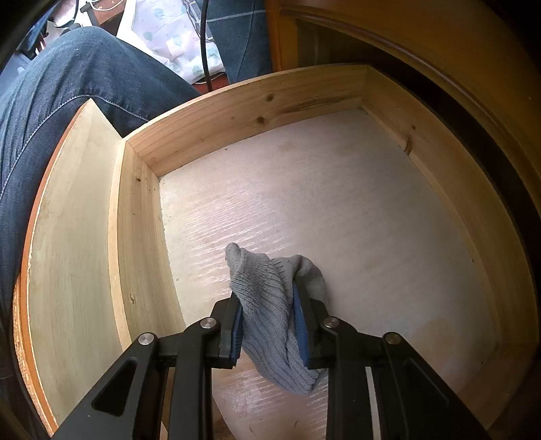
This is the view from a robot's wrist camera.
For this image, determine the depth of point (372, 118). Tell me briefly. Roughly 19.8 centimeters from the viewpoint.
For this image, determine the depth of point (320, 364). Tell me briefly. Roughly 6.2 centimeters from the viewpoint.
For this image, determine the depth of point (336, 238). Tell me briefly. Roughly 15.3 centimeters from the viewpoint.
